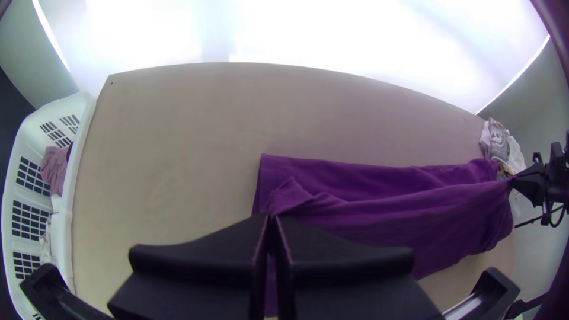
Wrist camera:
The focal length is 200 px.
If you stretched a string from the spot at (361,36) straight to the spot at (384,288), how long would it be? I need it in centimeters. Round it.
60 cm
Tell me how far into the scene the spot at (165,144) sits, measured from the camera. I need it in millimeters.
249 mm
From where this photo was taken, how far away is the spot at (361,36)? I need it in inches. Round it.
18 in
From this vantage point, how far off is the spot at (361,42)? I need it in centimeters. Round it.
47 cm
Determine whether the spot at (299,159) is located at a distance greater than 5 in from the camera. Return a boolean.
true
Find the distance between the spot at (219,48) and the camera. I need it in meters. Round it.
0.50 m
